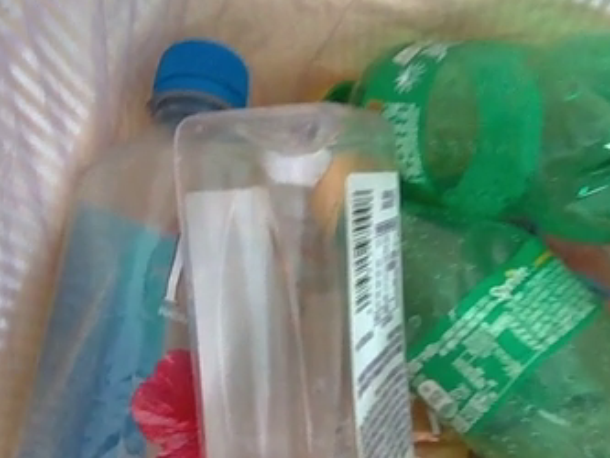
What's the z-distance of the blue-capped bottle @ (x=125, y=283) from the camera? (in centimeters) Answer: 19.8 cm.
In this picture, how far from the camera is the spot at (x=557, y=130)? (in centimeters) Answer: 19.4 cm.
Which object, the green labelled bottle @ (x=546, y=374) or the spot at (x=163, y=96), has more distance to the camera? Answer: The spot at (x=163, y=96).
